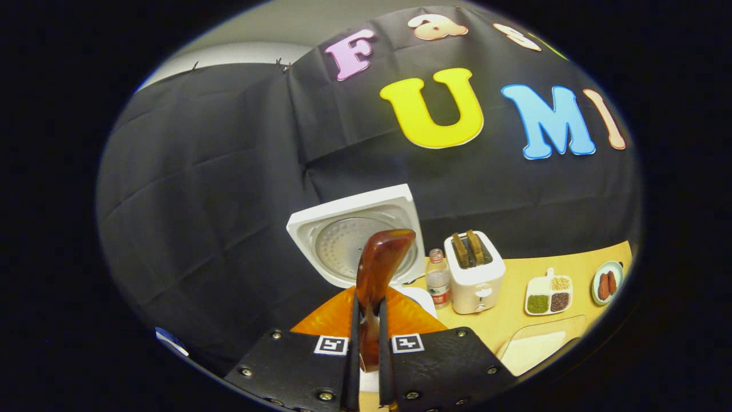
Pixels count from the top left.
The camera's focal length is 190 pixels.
Input: The spoon at (377, 269) vs the open lid at (354, 235), which is nearer the lens?
Output: The spoon.
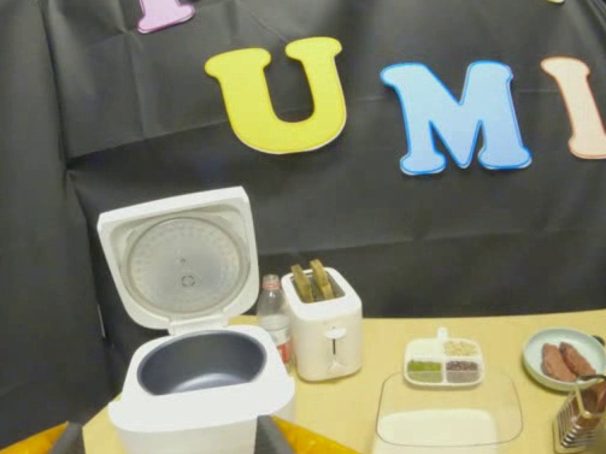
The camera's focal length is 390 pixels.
Input: The toaster at (327, 328) vs the white rice cooker at (203, 411), which is nearer the lens?
Output: The white rice cooker.
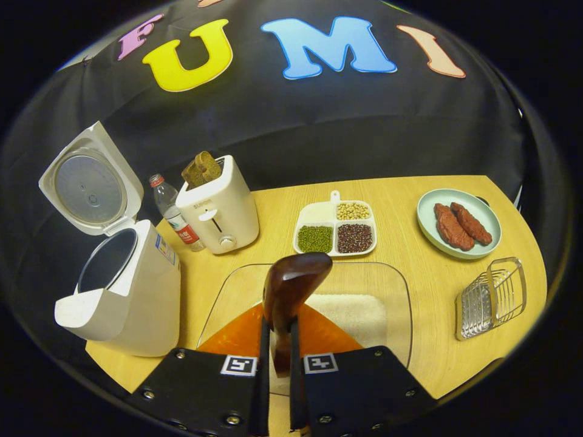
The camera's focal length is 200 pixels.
Input: The dark wooden spoon at (291, 282) vs point (191, 163), which is nearer the lens?
Output: The dark wooden spoon at (291, 282).
